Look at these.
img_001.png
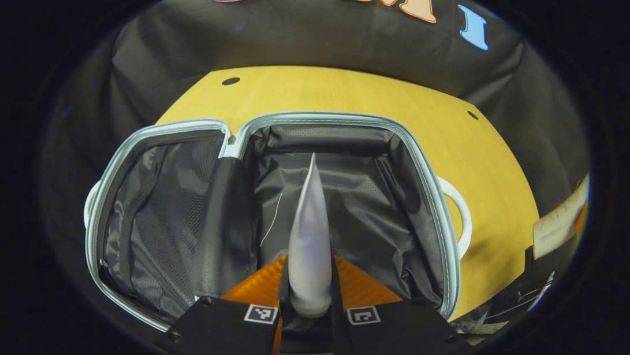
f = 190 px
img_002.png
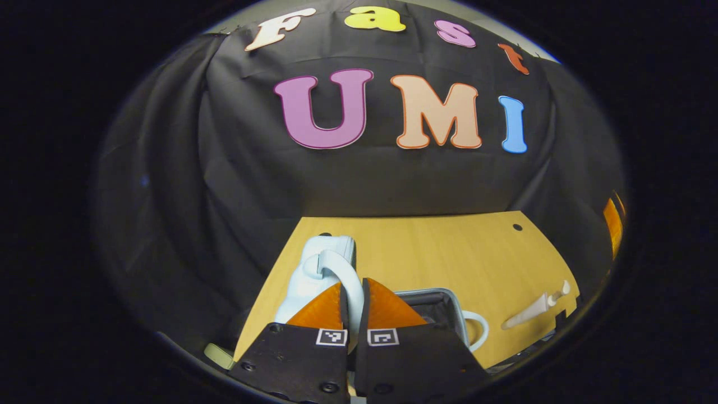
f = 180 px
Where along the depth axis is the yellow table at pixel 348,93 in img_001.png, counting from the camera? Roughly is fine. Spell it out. forty-three centimetres
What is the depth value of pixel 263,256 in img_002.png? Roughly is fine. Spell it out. eighty-six centimetres
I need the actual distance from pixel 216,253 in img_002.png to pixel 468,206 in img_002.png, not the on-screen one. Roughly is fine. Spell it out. one hundred nineteen centimetres
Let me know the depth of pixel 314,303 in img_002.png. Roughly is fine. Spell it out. ten centimetres
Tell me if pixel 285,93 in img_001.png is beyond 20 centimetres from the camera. yep
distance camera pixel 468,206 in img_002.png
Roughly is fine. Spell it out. seventy centimetres
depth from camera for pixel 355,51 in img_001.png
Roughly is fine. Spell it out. forty-five centimetres
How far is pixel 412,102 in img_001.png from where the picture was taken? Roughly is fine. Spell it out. forty-six centimetres
